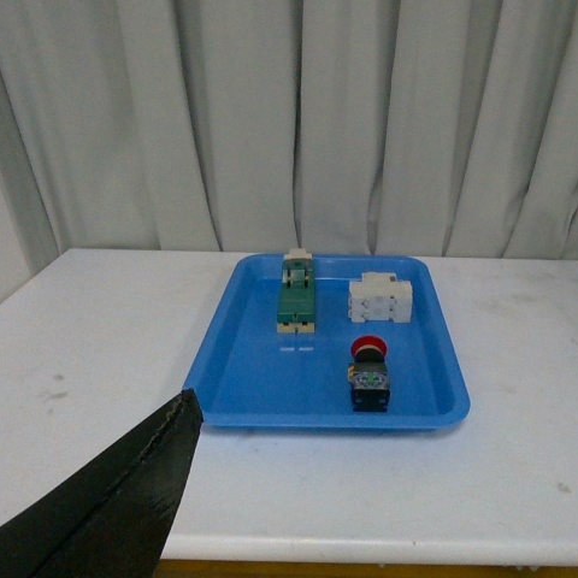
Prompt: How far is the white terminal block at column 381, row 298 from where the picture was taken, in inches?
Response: 22.9 inches, roughly.

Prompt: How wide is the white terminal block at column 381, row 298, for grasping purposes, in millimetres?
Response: 76 millimetres wide.

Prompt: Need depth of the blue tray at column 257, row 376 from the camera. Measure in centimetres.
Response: The camera is 50.8 centimetres from the blue tray at column 257, row 376.

